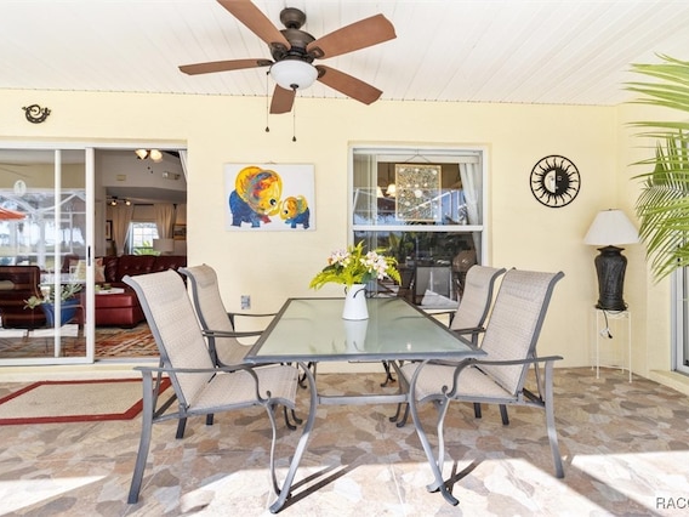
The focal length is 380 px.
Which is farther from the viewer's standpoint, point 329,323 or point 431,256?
point 431,256

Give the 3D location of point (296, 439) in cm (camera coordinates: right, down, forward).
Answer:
(-28, 109, 228)

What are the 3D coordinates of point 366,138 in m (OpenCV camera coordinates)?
(0.21, -1.12, 3.56)

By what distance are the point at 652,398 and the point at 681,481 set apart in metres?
1.23

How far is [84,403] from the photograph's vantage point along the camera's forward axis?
2910mm

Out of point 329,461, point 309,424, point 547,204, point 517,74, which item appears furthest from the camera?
point 547,204

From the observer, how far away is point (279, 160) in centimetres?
352

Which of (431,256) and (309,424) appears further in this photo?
(431,256)

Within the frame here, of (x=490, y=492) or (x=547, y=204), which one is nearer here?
(x=490, y=492)

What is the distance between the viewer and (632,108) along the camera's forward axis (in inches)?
135

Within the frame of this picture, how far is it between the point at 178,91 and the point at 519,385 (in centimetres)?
353

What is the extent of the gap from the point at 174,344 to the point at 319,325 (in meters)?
0.74

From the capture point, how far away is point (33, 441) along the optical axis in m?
2.35

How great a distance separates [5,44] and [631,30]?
418cm

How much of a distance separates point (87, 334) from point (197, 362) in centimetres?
241

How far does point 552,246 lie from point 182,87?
371cm

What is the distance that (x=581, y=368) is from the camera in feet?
11.8

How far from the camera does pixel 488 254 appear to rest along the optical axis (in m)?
3.68

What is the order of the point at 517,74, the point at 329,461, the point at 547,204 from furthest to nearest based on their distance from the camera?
the point at 547,204, the point at 517,74, the point at 329,461

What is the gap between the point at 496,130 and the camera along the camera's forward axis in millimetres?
3602

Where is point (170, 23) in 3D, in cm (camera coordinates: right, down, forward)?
(-108, -146, 239)

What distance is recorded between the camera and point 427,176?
12.5 ft

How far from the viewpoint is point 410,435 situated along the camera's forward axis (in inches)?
91.0
